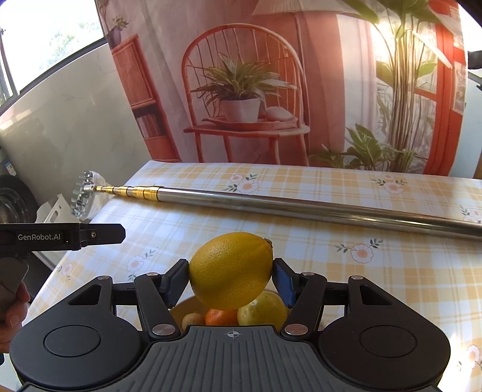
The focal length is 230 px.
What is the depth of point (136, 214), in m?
0.413
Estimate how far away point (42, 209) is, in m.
0.975
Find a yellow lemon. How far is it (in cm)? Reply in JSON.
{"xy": [231, 270], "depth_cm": 11.3}
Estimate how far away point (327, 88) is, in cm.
51.5
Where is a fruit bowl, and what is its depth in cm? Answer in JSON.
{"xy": [180, 310], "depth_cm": 22.1}
